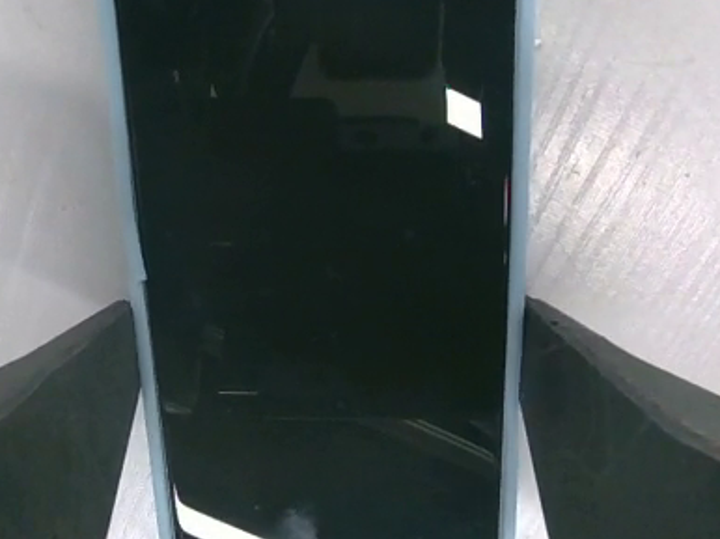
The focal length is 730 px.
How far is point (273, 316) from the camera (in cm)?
13.9
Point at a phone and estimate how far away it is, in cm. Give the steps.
Position in the image: (321, 36)
Opposite edges: (131, 247), (523, 247)
Size in the image = 523 - 131 = 392 px
True size ≈ 7.4 cm
Distance = focal length * true size / size in the image = 730 * 7.4 / 392 = 13.8 cm
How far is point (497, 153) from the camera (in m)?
0.134
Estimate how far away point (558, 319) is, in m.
0.127
